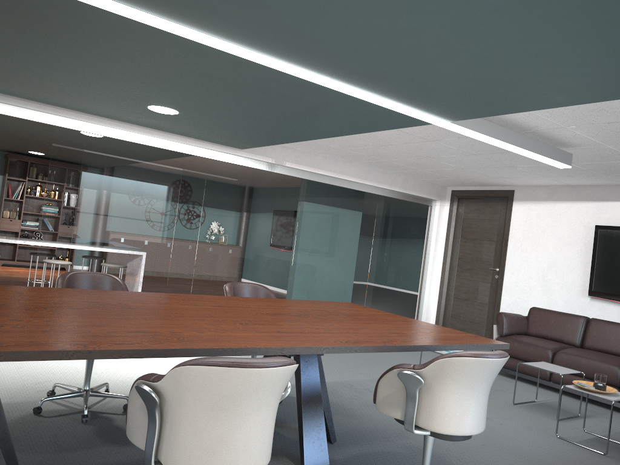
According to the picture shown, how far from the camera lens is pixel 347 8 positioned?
207cm

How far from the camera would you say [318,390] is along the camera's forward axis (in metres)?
2.79

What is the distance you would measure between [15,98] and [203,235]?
2.18m

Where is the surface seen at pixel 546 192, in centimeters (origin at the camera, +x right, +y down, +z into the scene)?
(296, -50, 672)

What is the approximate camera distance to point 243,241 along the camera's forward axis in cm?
614

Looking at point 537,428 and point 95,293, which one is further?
point 537,428

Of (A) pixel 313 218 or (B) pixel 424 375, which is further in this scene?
(A) pixel 313 218

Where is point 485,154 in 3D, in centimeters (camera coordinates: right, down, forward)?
(173, -77, 529)

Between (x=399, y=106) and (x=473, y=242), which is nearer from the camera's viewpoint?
(x=399, y=106)

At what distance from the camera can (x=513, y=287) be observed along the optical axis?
694cm

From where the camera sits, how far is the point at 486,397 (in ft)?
7.57

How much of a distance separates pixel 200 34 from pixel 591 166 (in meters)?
4.20

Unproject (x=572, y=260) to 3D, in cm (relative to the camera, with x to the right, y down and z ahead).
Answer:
(311, 33, 636)

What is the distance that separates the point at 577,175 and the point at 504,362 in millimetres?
4196

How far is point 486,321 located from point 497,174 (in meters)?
2.10

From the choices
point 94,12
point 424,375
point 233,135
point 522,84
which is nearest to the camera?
point 424,375

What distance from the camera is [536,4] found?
185 centimetres

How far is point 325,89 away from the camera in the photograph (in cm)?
321

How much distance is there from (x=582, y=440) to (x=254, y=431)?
120 inches

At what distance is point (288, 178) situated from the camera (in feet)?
21.1

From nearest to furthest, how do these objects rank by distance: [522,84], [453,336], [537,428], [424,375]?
1. [424,375]
2. [522,84]
3. [453,336]
4. [537,428]

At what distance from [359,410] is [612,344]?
9.49 feet

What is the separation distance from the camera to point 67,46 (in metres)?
3.02
